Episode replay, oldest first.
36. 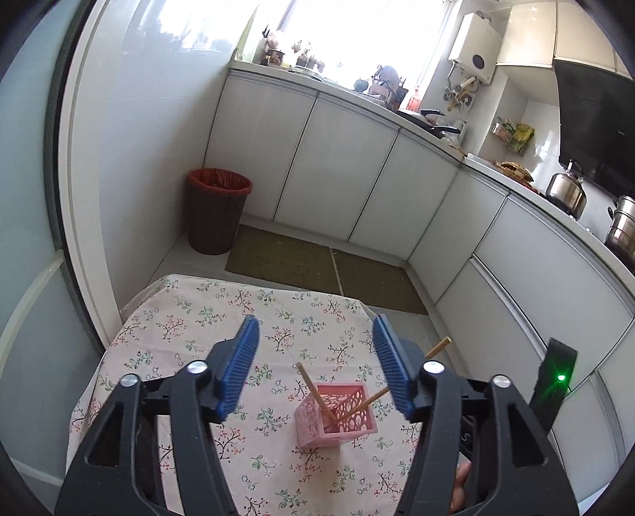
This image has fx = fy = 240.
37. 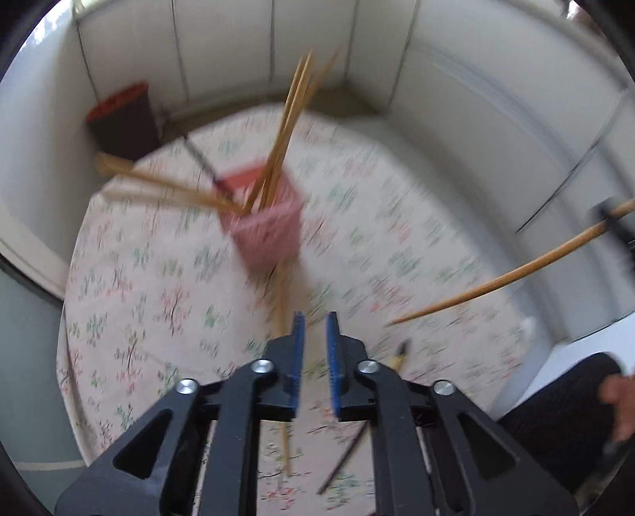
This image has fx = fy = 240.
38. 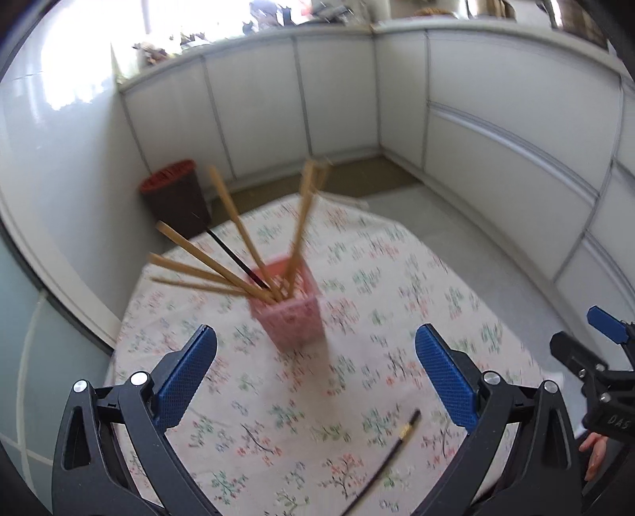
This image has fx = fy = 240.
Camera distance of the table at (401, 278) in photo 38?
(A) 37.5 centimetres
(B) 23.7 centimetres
(A)
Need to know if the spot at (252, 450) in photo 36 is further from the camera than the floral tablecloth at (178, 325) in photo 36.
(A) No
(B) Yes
(A)
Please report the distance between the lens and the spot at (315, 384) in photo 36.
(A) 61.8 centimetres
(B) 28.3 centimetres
(B)
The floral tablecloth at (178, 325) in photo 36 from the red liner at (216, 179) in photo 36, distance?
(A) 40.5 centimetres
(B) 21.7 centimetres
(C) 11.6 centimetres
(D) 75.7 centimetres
(D)
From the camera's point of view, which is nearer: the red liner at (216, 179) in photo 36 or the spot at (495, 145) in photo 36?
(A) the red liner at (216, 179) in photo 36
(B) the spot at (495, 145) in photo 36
(A)
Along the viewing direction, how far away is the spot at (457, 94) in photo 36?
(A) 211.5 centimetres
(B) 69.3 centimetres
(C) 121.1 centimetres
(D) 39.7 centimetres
(C)
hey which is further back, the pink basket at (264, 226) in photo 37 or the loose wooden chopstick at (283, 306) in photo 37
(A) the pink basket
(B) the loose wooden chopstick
(B)
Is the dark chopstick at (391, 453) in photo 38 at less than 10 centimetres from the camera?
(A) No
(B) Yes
(A)
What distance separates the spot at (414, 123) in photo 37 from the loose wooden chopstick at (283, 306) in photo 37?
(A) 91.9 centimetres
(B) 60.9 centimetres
(A)
